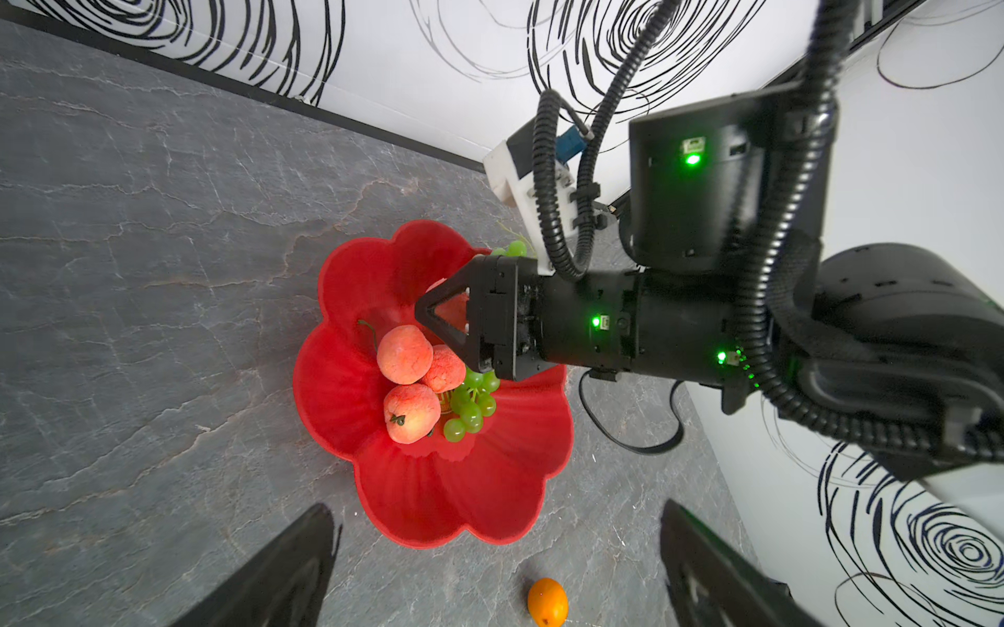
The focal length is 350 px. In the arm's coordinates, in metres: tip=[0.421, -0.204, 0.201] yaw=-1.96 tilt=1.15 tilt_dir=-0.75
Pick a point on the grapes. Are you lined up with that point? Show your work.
Grapes: pixel (475, 416)
Spot straight below the gripper: (310, 534)
Gap right in the image ≈ 0.101 m
Gap up in the image ≈ 0.083 m
Image right, in the arm's axes = (cos(yaw), sin(yaw)) = (cos(-1.96), sin(-1.96)) = (-0.379, -0.925)
Image up, in the arm's axes = (-sin(yaw), cos(yaw)) = (0.925, -0.379)
Move = gap right * image right + gap up * image up = 0.101 * (-0.379, -0.925) + 0.083 * (0.925, -0.379) = (0.038, -0.125) m
Target = tip + move = (0.421, -0.204) + (0.038, -0.125) = (0.459, -0.329) m
Length of the move = sqrt(0.038^2 + (-0.125)^2) = 0.131 m
Lined up (within 0.02 m)? 0.131 >= 0.02, so no
